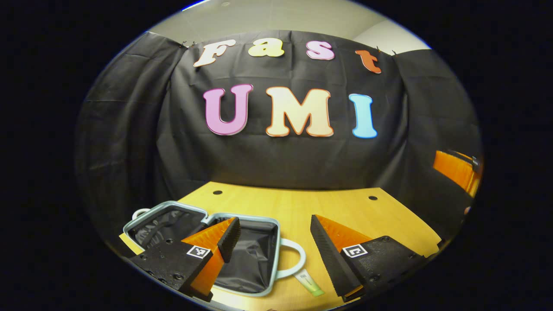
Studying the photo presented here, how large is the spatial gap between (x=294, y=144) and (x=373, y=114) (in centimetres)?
51.6

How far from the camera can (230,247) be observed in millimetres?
95

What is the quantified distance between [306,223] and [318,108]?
0.59 meters

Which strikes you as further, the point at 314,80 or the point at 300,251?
the point at 314,80

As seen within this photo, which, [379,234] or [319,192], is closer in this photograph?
[379,234]

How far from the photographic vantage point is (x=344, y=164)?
0.67 m

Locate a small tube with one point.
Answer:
[309, 283]

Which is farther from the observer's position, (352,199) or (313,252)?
(352,199)

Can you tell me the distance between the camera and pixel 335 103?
0.62 metres

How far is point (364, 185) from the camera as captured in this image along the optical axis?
2.248 ft

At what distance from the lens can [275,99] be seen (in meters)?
0.63

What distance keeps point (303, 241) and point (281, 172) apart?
0.43 m

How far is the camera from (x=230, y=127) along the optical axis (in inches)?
26.16

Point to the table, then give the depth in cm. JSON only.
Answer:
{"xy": [302, 207], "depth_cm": 52.5}

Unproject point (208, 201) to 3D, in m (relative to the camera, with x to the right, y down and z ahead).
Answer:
(-0.303, 0.216, 0.541)

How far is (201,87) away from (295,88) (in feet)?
1.78

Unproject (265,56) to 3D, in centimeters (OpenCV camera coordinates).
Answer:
(-5.9, -66.7, 58.8)

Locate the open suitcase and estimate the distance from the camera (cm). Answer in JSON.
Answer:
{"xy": [242, 254], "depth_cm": 25.7}

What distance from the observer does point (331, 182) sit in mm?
700

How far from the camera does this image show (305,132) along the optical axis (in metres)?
0.65
